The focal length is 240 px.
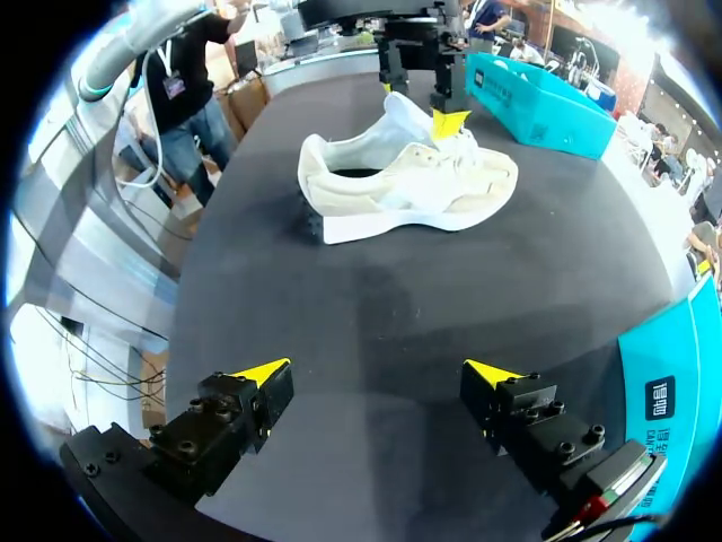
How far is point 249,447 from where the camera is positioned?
0.184ft

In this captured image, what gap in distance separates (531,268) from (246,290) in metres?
0.36

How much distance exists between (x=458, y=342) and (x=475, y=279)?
0.250 feet

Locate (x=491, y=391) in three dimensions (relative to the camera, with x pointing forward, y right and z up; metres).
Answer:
(0.075, 0.043, -0.043)

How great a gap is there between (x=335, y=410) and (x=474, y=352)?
5.91 inches

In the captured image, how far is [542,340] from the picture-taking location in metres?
0.21

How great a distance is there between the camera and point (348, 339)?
9.30 inches

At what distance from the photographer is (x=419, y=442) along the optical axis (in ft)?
0.60

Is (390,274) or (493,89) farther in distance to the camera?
(493,89)

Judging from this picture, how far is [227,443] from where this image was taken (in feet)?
0.14

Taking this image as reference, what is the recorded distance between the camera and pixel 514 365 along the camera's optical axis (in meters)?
0.21

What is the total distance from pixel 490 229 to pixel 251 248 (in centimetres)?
32.8

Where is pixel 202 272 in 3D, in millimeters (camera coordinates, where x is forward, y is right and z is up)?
(292, -267, 8)

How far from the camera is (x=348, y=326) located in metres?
0.24

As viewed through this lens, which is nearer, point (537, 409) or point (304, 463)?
point (537, 409)

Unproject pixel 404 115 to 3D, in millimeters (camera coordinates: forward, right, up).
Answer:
(212, 29, 175)

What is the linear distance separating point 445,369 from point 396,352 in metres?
0.05

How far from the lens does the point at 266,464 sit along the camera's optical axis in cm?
17.6

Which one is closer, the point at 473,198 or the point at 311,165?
the point at 311,165

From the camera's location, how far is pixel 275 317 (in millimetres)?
252

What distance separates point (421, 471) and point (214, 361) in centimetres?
26.4

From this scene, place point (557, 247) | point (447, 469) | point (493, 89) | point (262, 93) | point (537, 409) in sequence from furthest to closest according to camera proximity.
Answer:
point (262, 93) > point (493, 89) > point (557, 247) > point (447, 469) > point (537, 409)

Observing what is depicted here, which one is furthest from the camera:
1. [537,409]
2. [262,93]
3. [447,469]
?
[262,93]
